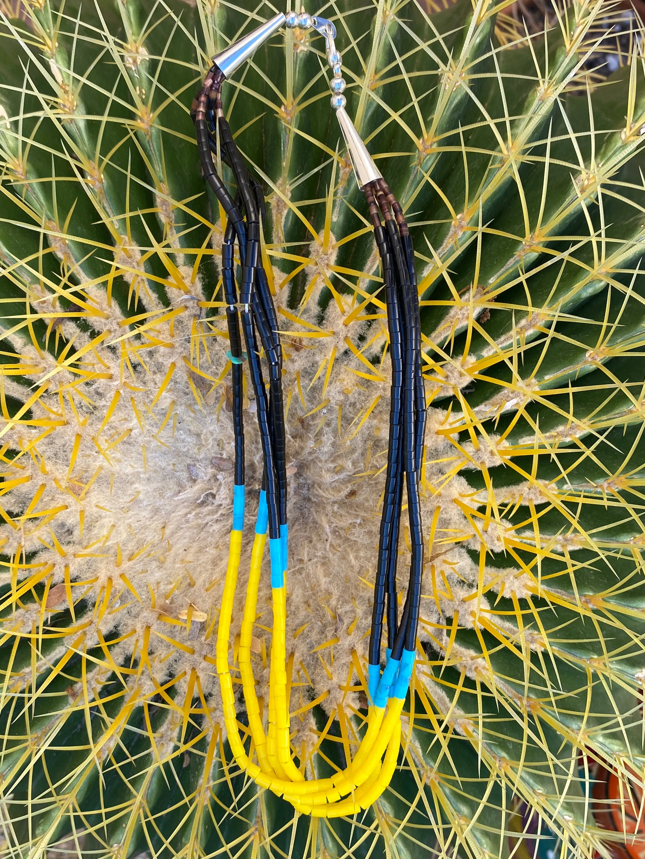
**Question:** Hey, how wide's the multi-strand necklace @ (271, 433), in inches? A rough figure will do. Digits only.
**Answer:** 3

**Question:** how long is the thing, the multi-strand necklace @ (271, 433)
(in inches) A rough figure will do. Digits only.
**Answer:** 12

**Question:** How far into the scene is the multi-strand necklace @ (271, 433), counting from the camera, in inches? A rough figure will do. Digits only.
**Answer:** 12

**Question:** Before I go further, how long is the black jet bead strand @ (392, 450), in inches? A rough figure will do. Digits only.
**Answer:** 7

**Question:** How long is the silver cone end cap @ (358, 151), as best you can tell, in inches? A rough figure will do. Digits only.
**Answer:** 1

